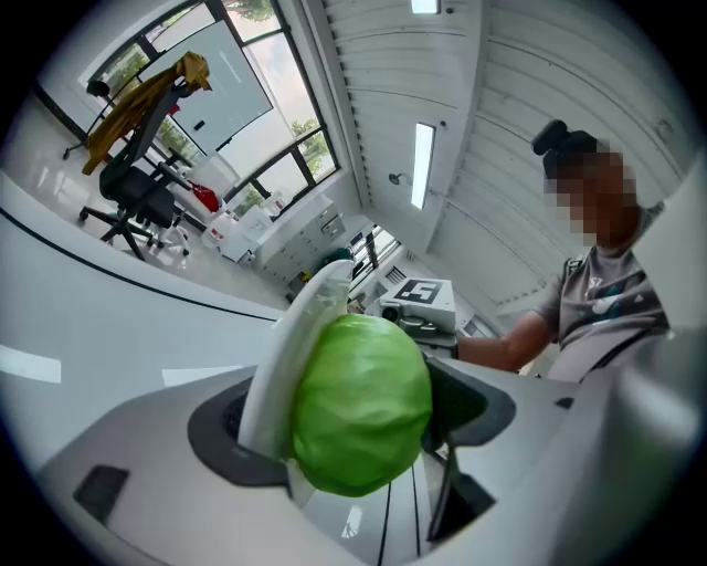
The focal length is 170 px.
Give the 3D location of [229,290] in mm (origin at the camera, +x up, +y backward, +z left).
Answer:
(-96, -1750, 1546)

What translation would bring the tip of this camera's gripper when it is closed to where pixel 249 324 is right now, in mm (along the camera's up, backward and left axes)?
(-32, -188, 223)

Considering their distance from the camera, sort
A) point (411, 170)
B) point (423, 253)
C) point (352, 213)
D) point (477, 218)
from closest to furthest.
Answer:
point (477, 218)
point (411, 170)
point (423, 253)
point (352, 213)

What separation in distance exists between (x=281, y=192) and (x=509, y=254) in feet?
11.180

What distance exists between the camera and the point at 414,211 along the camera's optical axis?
296.8cm

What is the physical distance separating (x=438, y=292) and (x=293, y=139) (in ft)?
10.850

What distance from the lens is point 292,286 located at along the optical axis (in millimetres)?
3781

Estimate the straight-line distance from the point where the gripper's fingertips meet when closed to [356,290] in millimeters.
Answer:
7925

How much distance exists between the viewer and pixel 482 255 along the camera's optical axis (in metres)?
2.363

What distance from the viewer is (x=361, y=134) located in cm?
229.2

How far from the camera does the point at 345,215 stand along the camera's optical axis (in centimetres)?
390.5

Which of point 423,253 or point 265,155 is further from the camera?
point 423,253

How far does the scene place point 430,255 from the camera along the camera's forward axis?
11.227ft

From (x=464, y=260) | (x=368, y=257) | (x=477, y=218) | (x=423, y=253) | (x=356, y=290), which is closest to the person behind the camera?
(x=477, y=218)

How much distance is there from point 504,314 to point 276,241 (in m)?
4.398

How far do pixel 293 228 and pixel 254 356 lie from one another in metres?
2.965

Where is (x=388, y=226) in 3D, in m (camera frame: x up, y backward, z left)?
(1.350, -3.843, -0.769)

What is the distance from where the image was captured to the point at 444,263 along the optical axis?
3.308 metres

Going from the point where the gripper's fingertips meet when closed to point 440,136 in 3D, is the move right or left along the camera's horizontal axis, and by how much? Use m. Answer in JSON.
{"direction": "right", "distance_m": 0.947}

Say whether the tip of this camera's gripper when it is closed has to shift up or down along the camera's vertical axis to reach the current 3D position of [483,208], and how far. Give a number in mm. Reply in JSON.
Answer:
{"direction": "up", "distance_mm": 1008}

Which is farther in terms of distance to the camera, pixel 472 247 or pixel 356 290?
pixel 356 290

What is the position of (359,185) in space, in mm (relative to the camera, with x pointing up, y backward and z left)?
(2152, -3387, -75)

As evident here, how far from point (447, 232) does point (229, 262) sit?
11.802 feet

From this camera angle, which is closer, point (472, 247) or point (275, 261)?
point (472, 247)

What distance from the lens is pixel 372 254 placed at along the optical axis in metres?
6.954

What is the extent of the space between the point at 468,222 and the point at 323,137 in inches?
113.36

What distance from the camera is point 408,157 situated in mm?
2062
